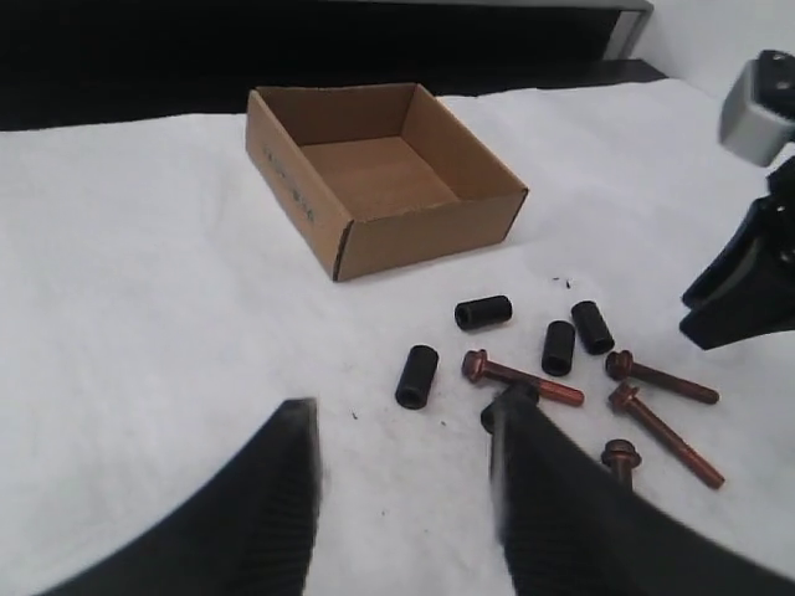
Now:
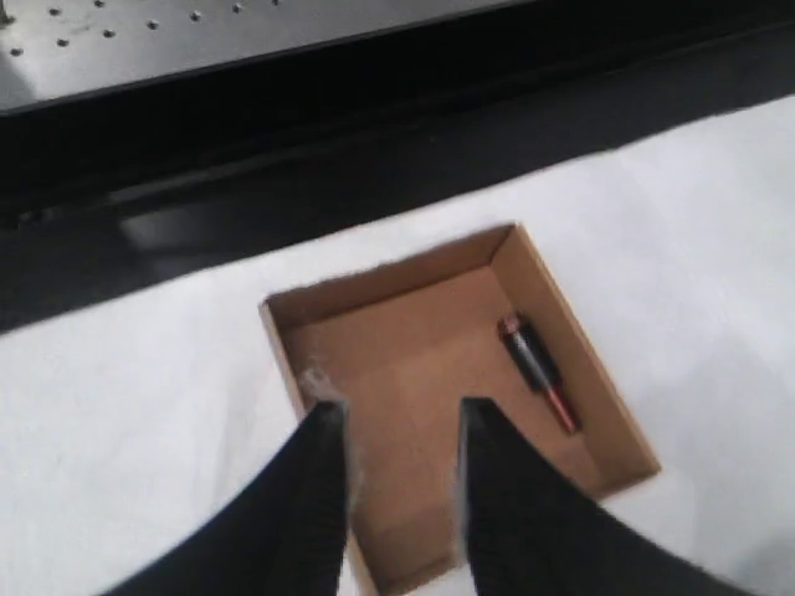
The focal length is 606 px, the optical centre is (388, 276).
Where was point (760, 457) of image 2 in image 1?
[587, 219]
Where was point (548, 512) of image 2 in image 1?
on the gripper
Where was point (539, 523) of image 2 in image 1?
on the gripper
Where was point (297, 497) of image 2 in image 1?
on the gripper
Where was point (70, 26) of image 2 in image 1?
out of view
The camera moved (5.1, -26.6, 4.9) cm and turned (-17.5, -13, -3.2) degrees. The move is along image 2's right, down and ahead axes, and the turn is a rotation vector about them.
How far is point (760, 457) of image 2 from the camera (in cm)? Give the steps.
Same point in image 1: (587, 219)
Lens distortion: small
Corrected for the turn = (587, 219) rotated by (17.5, 13, 3.2) degrees = (790, 19)
Disparity in y = 19 - 457 = -438 px
Pixels from centre = 19 - 276 = -257 px
Depth = (focal length · move down - pixels from centre · move ahead) / disparity = (606 · (-26.6) - (-257) · 4.9) / (-438) = (-16119.6 - (-1259.3)) / (-438) = -14860.3 / (-438) = 33.9 cm
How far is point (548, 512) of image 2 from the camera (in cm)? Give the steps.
Same point in image 1: it moves with the camera, so can't triangulate
Estimated depth ≈ 7.6 cm
